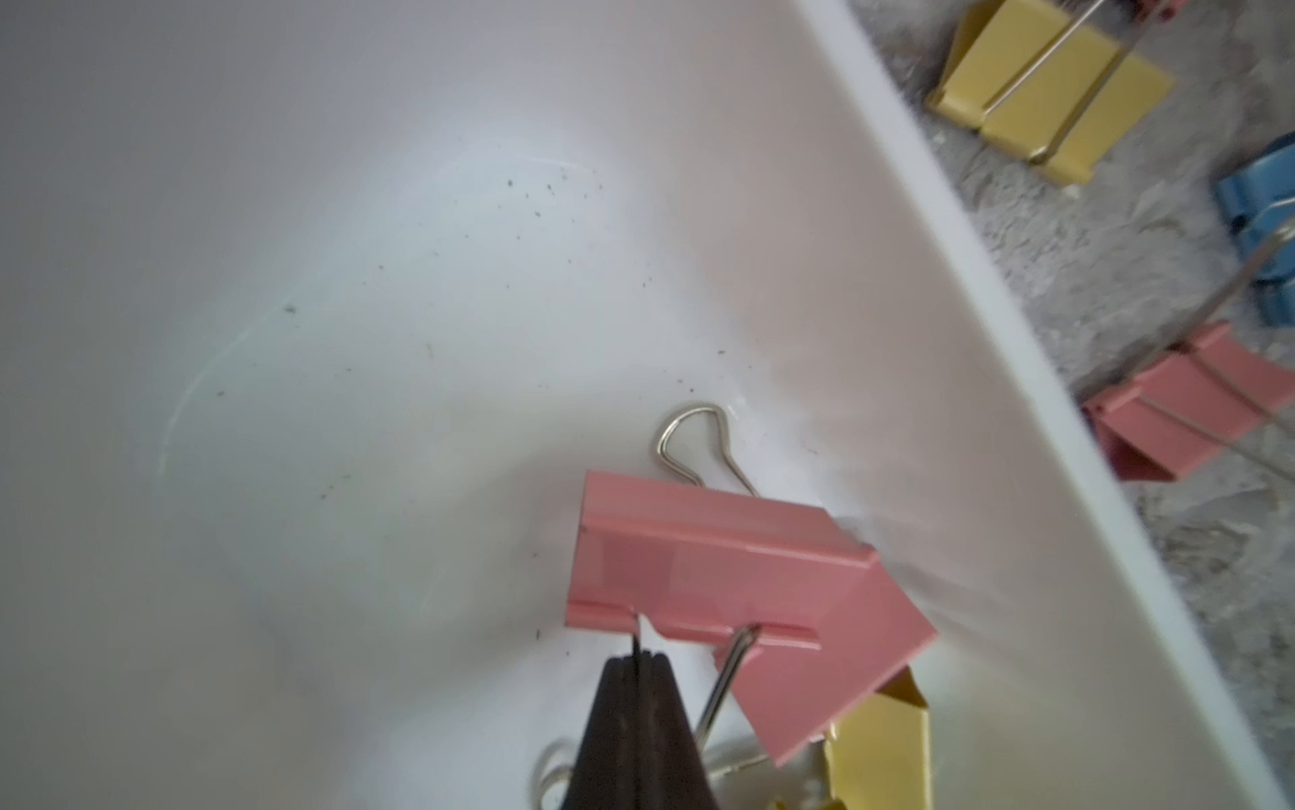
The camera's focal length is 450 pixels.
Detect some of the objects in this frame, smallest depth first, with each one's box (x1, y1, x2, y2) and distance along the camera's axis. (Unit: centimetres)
- yellow binder clip: [927, 0, 1173, 185]; 11.1 cm
- yellow binder clip: [824, 668, 933, 810]; 11.4 cm

